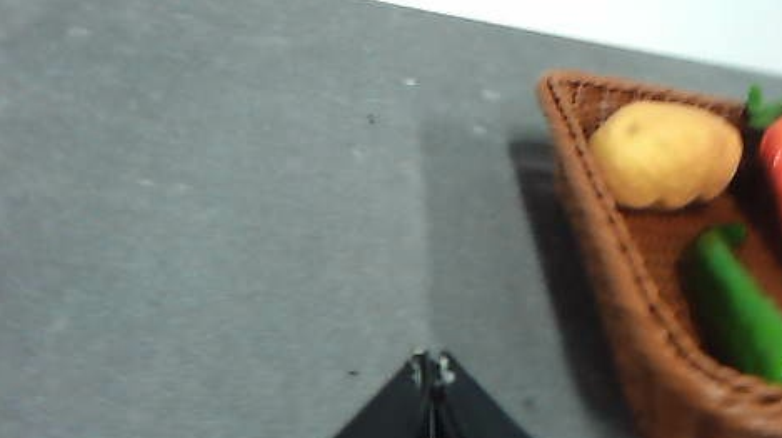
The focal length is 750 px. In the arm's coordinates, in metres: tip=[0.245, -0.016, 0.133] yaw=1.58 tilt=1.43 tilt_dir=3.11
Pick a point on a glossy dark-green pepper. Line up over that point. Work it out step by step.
Glossy dark-green pepper: pixel (749, 317)
Spot straight below the gripper: below the image
Error right in the image ≈ 0.154 m
Error up in the image ≈ 0.169 m
Image right, in the arm's axes = (cos(yaw), sin(yaw)) = (cos(1.58), sin(1.58)) = (-0.009, 1.000)
Image up, in the arm's axes = (-sin(yaw), cos(yaw)) = (-1.000, -0.009)
Move = error right · image right + error up · image up = 0.154 · (-0.009, 1.000) + 0.169 · (-1.000, -0.009) = (-0.170, 0.152) m
New position = tip + move = (0.245, -0.016) + (-0.170, 0.152) = (0.075, 0.136) m
Length of the move = √((-0.170)² + 0.152²) = 0.228 m
Already lined up (within 0.02 m)? 0.228 ≥ 0.02, so no
